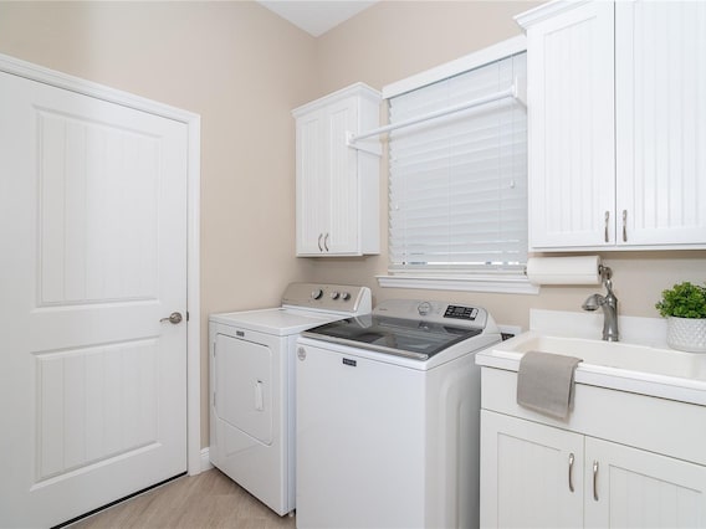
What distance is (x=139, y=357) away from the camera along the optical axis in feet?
7.19

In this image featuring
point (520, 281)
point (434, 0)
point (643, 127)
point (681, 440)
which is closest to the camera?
point (681, 440)

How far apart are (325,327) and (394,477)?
74 cm

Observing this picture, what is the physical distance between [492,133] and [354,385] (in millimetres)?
1550

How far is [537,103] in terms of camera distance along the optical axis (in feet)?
5.44

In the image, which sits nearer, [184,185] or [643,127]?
[643,127]

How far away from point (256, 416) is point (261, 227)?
1.29 metres

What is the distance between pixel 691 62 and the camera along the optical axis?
1.31m

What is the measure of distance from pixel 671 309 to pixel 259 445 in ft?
6.58

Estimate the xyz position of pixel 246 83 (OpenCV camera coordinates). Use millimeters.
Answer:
(-735, -1258, 2663)

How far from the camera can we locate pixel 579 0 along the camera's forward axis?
4.99 feet

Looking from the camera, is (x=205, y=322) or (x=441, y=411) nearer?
(x=441, y=411)

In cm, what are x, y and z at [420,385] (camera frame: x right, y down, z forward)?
(25, 45, 139)

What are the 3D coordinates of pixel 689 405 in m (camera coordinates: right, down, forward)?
(0.96, 0.40, 1.04)

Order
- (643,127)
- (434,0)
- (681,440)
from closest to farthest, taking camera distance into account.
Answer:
(681,440), (643,127), (434,0)

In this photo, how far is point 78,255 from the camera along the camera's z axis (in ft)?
6.51

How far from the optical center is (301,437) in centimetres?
181

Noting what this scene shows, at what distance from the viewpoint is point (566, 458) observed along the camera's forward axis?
1259 mm

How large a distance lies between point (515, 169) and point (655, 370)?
1.14 meters

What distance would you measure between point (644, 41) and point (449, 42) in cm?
112

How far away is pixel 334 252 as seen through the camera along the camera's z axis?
259 cm

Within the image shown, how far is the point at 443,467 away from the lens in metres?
1.46
